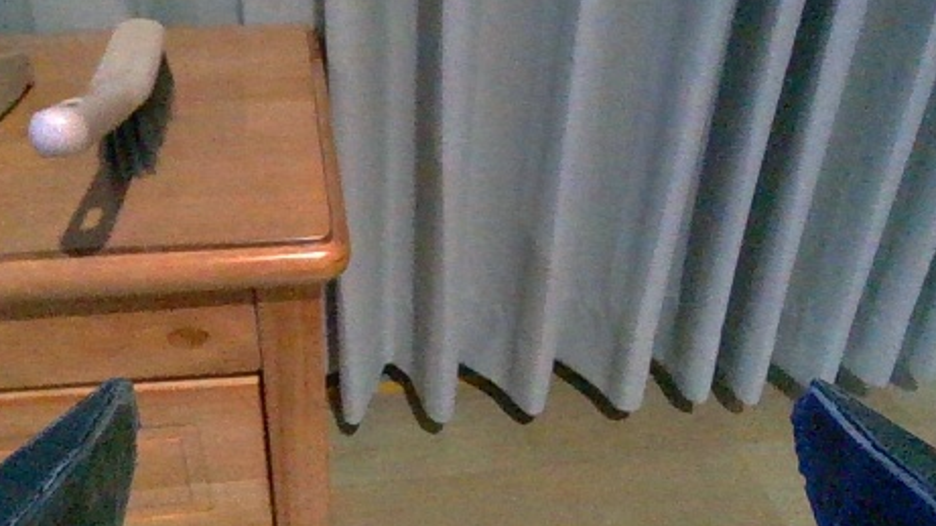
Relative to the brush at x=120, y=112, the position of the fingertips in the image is lower.
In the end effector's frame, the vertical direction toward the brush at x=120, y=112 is down.
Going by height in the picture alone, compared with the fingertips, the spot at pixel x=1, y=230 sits higher.
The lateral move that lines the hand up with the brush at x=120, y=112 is 0.156 m to the left.
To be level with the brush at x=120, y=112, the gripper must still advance 0.328 m.
